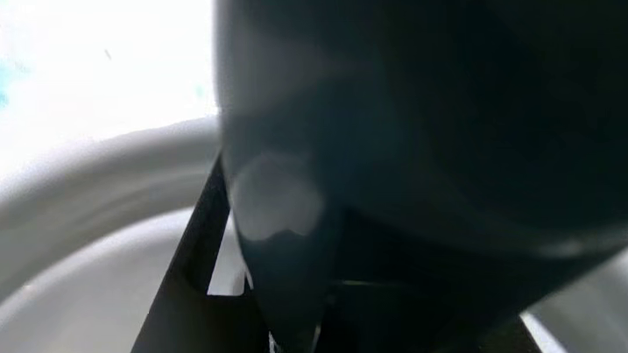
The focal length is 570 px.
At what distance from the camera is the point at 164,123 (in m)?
0.167

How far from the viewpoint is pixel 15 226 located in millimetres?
165

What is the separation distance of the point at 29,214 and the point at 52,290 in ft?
0.168

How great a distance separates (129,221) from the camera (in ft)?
0.655

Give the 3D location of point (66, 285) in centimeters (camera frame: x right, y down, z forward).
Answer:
(-9.4, 4.1, 20.6)

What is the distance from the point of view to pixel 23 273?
19.2 centimetres

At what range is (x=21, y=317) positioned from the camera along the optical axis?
0.201m

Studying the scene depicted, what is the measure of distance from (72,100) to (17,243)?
2.04 inches

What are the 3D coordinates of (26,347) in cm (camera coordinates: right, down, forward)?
(-10.9, 6.5, 20.6)

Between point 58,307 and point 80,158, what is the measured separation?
0.251 feet

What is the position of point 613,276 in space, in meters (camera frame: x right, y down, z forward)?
(0.085, 0.028, 0.167)

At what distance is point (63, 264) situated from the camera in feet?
0.663

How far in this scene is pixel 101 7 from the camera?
17.5 centimetres

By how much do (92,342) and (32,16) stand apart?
128mm

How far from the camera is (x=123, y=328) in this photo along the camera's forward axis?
0.225 meters

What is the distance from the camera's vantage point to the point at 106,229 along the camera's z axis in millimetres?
198
